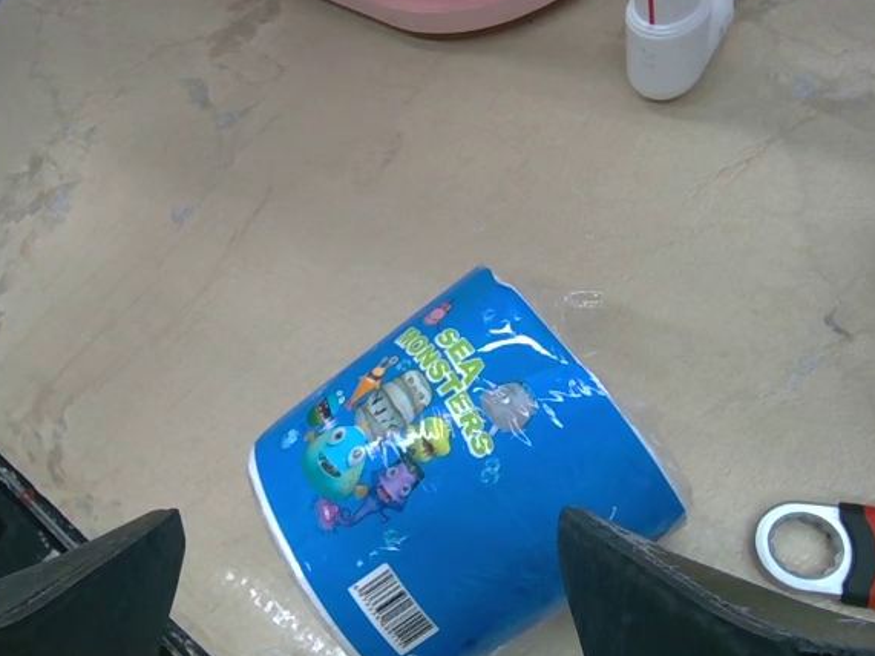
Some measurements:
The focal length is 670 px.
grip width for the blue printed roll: 9.9 cm
